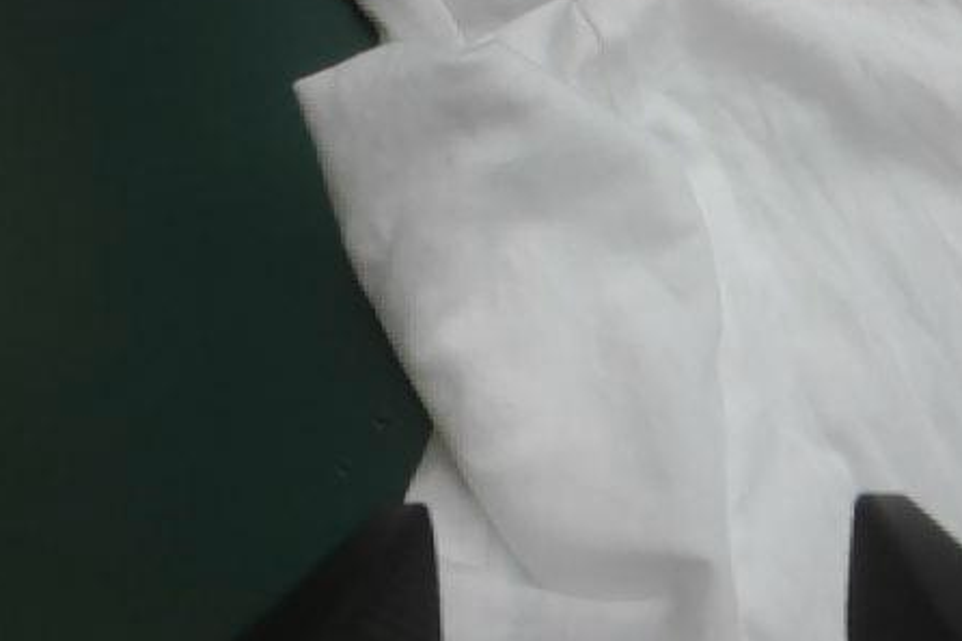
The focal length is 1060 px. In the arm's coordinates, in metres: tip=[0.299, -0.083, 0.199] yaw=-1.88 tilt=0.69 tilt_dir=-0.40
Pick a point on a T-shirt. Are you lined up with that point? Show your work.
T-shirt: at (602, 329)
Where the gripper would land if lowered straight down: (608, 616)
Gap right in the image ≈ -0.001 m
Gap up in the image ≈ 0.059 m
Image right, in the arm's axes = (cos(yaw), sin(yaw)) = (cos(-1.88), sin(-1.88)) = (-0.304, -0.953)
Image up, in the arm's axes = (-sin(yaw), cos(yaw)) = (0.953, -0.304)
Move = gap right × image right + gap up × image up = -0.001 × (-0.304, -0.953) + 0.059 × (0.953, -0.304) = (0.057, -0.017) m
Goal = tip + move = (0.299, -0.083) + (0.057, -0.017) = (0.356, -0.100) m
Length of the move = √(0.057² + (-0.017)²) = 0.059 m
Lined up (within 0.02 m)? 0.059 ≥ 0.02, so no
